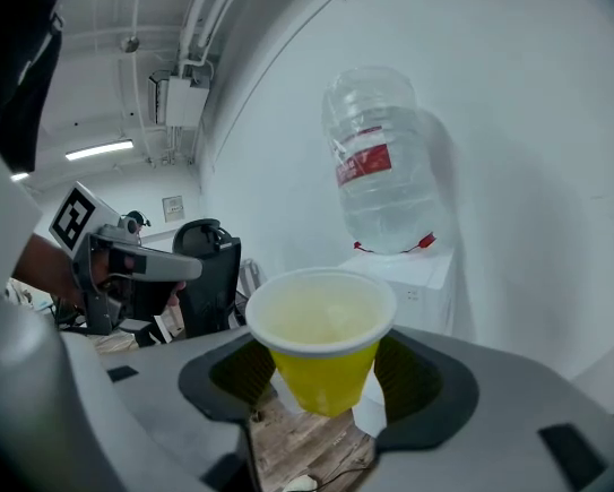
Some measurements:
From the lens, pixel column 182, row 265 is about 167 mm away.
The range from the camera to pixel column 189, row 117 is 1718 mm.
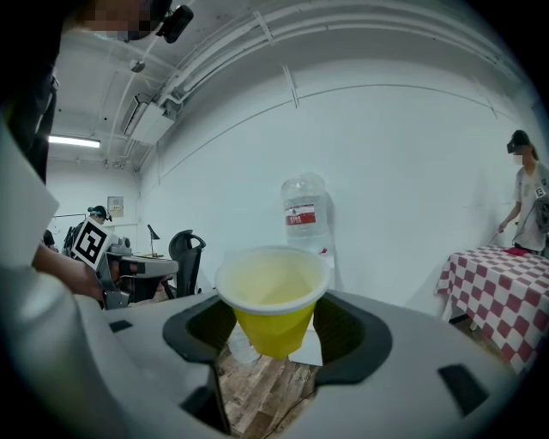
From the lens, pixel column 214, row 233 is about 1246 mm away.
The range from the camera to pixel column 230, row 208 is 1148 mm.
